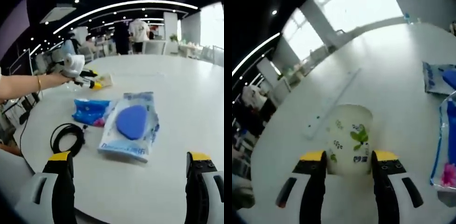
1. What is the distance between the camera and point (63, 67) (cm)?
About 28.4 centimeters.
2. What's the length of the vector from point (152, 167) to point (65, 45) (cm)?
About 306.6 centimeters.
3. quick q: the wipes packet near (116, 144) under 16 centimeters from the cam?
No.
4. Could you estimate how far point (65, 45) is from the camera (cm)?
About 208.3 centimeters.
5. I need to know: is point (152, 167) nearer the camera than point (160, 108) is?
Yes.
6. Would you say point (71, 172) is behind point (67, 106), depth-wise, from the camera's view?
No.
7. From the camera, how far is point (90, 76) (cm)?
About 41.4 centimeters.
